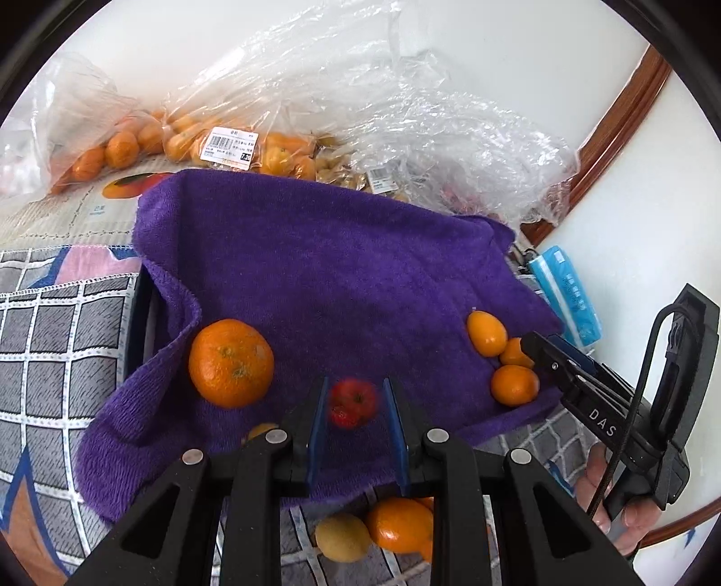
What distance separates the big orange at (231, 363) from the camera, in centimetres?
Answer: 10.7 centimetres
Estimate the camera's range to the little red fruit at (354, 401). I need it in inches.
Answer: 5.5 inches
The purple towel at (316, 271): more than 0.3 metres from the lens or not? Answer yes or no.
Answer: No
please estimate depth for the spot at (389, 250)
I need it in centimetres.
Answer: 24.0 centimetres
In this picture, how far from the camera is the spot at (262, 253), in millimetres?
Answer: 182 millimetres
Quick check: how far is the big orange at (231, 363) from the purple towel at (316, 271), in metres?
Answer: 0.104 metres
